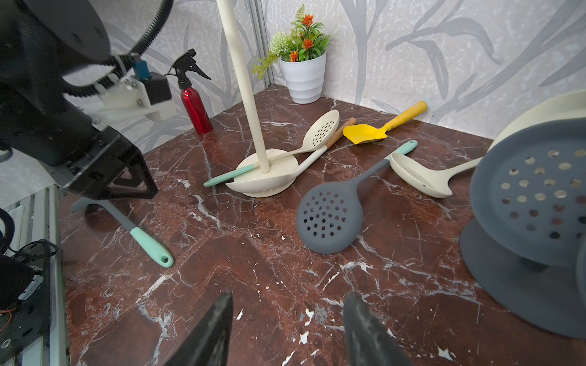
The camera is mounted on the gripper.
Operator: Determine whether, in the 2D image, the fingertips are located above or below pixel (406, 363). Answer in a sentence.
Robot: In the 2D image, the fingertips are above pixel (406, 363).
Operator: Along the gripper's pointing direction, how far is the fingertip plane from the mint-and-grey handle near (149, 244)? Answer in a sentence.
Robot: It's 7.7 inches.
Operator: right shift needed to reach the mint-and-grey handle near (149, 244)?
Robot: no
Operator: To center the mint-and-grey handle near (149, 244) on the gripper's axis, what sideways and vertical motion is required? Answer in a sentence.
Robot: Go 8.9 inches left and 5.7 inches down.
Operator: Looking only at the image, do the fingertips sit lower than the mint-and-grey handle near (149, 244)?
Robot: Yes.
